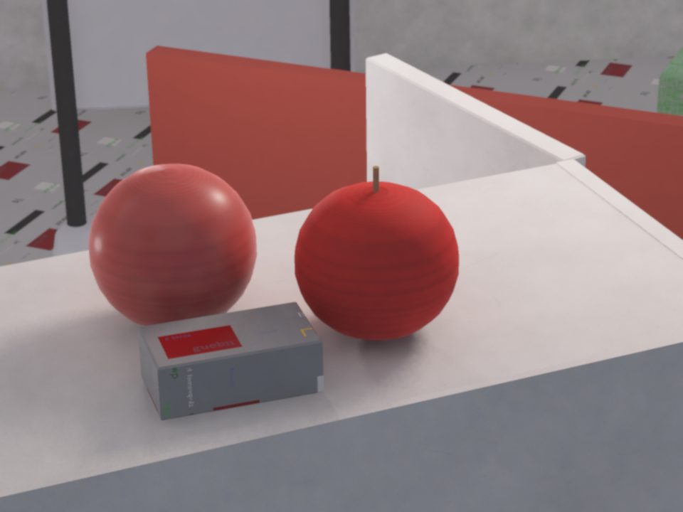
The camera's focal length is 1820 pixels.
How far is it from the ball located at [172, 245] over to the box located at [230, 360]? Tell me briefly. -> About 0.054 m.
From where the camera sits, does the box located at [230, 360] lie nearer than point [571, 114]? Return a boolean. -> true
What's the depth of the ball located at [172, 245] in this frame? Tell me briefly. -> Depth: 0.691 m.
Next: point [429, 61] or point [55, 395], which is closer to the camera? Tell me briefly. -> Point [55, 395], I think.
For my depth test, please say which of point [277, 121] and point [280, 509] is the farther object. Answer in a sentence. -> The farther one is point [277, 121].
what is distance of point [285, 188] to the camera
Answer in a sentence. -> I'd say 1.507 m.
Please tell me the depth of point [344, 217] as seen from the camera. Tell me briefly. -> 0.694 m, roughly.
